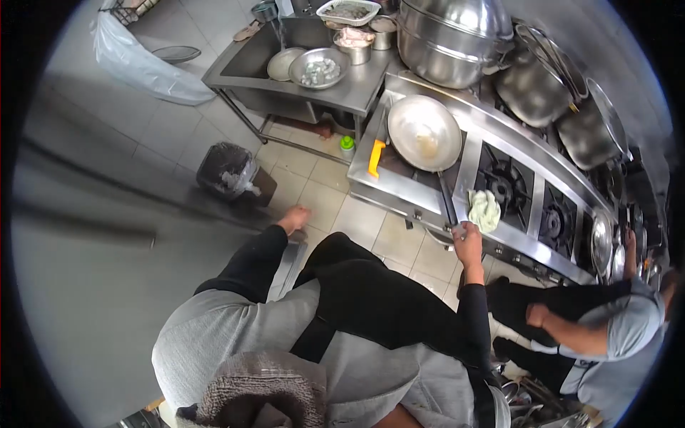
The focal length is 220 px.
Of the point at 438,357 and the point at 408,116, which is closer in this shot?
the point at 438,357

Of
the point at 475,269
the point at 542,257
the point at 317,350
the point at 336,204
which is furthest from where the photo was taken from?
the point at 336,204

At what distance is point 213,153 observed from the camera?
111.2 cm

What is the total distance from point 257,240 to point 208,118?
970mm

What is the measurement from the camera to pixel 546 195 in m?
0.690

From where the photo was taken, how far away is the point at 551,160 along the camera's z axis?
71.4 centimetres

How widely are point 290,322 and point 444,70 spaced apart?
34.76 inches

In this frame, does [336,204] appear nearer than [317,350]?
No

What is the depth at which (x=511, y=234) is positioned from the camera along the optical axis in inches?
27.49

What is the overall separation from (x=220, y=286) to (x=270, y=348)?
121 mm

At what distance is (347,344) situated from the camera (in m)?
0.188

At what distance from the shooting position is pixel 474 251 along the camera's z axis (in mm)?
497

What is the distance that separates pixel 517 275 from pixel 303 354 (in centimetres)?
175.0

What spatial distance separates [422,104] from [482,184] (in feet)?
1.227

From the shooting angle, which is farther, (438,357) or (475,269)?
(475,269)

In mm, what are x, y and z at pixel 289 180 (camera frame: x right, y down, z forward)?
(-444, -282, 1576)

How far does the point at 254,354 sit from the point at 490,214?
77.9 centimetres

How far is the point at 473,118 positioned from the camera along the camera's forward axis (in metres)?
0.757

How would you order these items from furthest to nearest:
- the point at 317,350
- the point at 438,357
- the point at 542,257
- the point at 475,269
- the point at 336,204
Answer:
the point at 336,204, the point at 542,257, the point at 475,269, the point at 438,357, the point at 317,350

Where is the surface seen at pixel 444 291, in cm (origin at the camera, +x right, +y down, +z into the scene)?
(64.7, 49.9, 133.7)

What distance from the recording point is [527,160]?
2.345 feet

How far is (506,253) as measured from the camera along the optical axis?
807 mm

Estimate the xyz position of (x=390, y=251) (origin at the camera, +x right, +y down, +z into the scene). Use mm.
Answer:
(273, 225, 1452)
